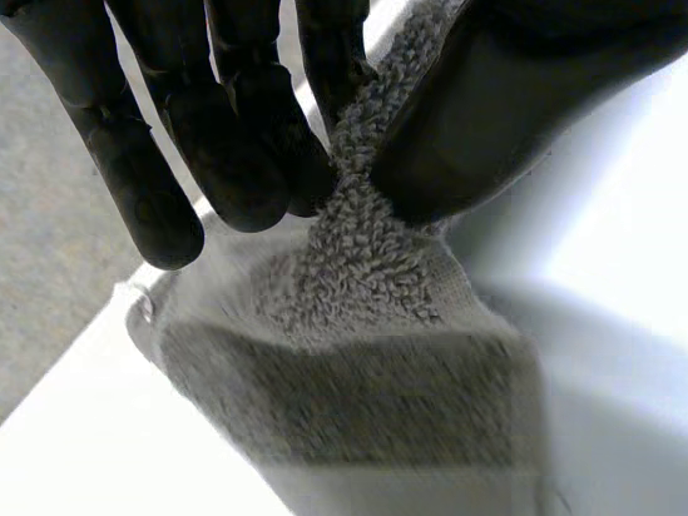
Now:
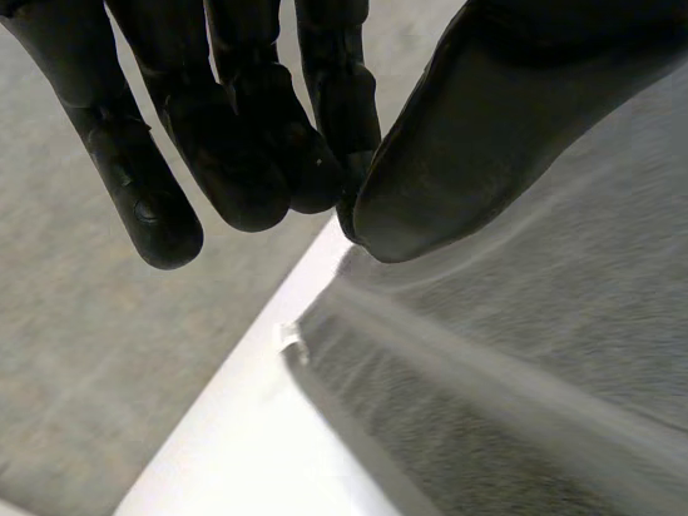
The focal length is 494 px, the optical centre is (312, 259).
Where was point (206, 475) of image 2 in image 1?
[58, 429]
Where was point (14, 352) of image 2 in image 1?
out of view
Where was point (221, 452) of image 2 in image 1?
[80, 403]
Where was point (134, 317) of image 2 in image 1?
out of view
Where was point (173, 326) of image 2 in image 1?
[45, 255]
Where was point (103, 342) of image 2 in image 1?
out of view
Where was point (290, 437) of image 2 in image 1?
[154, 384]
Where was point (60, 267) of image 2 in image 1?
out of view
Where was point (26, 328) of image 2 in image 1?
out of view
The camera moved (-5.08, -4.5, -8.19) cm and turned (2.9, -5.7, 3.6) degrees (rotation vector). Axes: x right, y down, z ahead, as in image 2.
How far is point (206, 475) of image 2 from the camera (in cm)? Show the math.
Match in image 1: (58, 429)
Lens distortion: small
Without the rotation = (58, 429) rotated by (-2.9, 5.7, -3.6) degrees = (125, 463)
Shift in x = 125 - 206 = -81 px
Pixels from centre = 125 - 312 = -187 px
Depth = (focal length * move right - pixels from centre * move ahead) / shift = (494 * (-5.08) - (-187) * (-8.19)) / (-81) = (-2509.52 - 1531.53) / (-81) = -4041.05 / (-81) = 49.9 cm
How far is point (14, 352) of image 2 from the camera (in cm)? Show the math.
Match in image 1: out of view, so can't triangulate
Estimated depth ≈ 54.3 cm
